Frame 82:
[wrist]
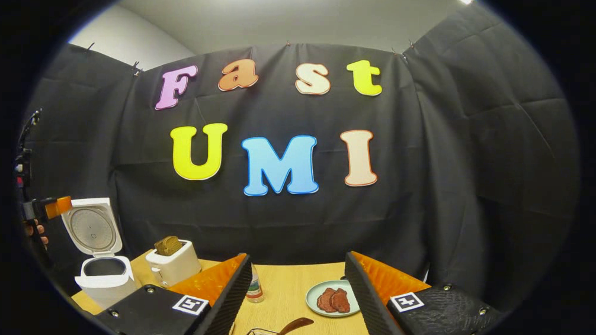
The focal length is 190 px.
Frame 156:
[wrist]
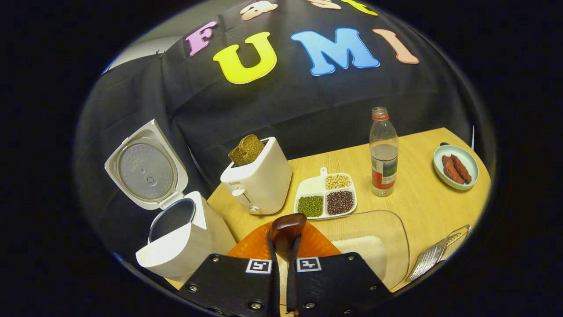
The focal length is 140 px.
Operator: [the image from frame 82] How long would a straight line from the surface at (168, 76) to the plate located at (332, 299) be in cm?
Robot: 148.8cm.
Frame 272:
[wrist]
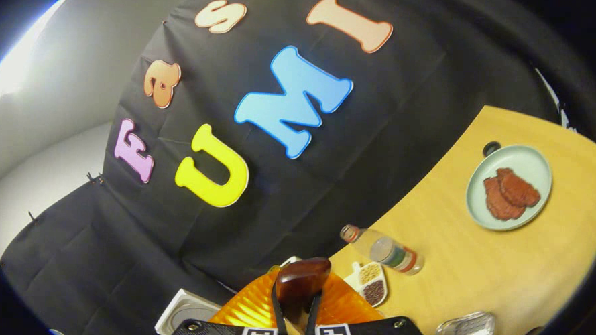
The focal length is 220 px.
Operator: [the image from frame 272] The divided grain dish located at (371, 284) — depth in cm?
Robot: 44.3cm.
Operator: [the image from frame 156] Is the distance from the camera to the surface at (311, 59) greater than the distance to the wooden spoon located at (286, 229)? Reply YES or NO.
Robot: YES.
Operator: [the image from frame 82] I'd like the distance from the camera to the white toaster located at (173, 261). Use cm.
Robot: 46.6cm.
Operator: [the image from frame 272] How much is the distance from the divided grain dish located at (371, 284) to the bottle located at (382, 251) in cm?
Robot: 18.9cm.
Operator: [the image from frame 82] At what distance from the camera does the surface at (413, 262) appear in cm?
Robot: 72.0cm.
